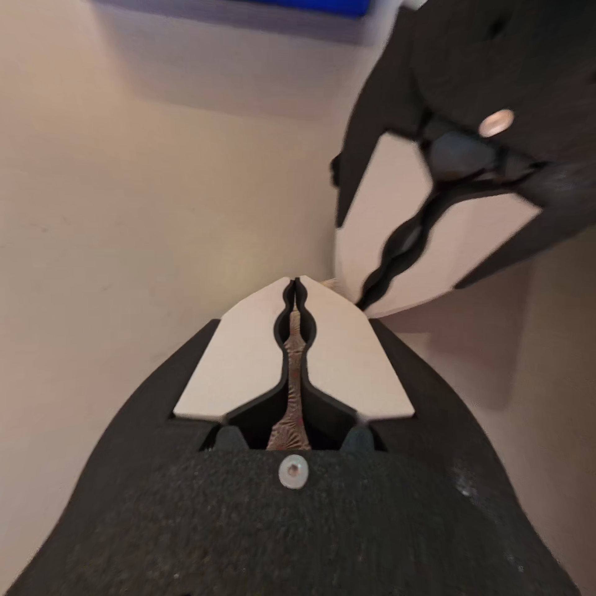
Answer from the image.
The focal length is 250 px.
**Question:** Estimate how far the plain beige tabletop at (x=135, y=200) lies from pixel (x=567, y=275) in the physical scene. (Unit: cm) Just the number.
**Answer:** 29.6

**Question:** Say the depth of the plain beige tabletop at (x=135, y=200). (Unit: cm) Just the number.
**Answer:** 17.7

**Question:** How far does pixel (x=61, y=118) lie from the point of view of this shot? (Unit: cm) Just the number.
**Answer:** 19.4

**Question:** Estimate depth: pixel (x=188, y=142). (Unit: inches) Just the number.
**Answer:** 7.4

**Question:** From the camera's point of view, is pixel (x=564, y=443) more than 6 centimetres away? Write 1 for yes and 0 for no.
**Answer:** 1

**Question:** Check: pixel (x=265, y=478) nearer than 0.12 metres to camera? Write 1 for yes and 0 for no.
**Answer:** 1

